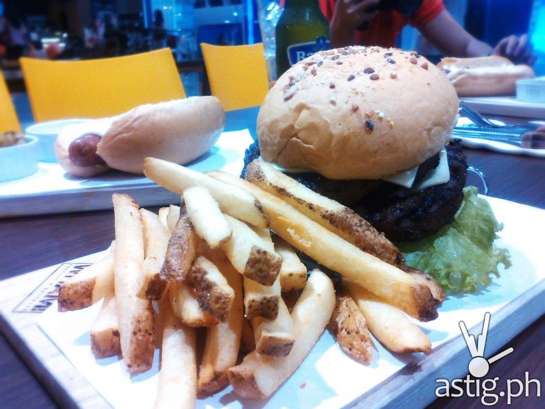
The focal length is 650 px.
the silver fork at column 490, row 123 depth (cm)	58.7
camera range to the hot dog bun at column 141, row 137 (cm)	46.9
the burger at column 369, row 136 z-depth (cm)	32.4
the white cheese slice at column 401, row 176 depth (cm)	33.7
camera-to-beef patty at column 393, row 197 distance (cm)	33.9
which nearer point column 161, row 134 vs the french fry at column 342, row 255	french fry at column 342, row 255
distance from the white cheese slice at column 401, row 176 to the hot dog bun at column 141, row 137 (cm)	21.2
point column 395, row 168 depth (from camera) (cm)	33.1
